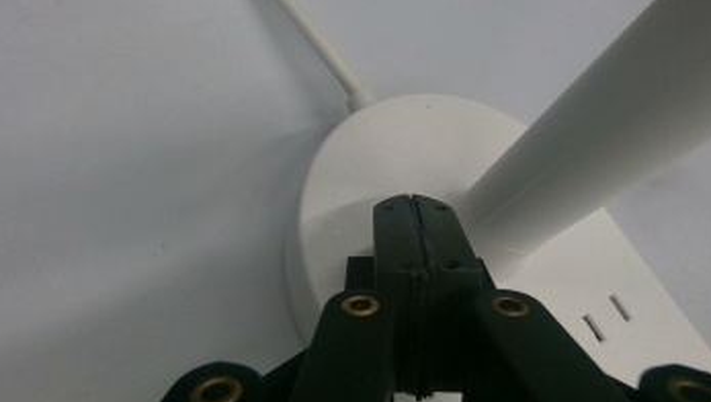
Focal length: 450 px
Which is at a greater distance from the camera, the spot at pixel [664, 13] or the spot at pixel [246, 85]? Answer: The spot at pixel [246, 85].
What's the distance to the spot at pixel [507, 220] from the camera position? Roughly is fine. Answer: Roughly 10 centimetres.
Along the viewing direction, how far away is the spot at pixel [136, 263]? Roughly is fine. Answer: Roughly 12 centimetres.
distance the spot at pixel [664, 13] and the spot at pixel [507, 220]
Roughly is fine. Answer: Roughly 5 centimetres.
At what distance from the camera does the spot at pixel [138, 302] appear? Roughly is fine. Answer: Roughly 12 centimetres.
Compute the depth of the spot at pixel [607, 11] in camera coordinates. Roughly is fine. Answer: Roughly 26 centimetres.
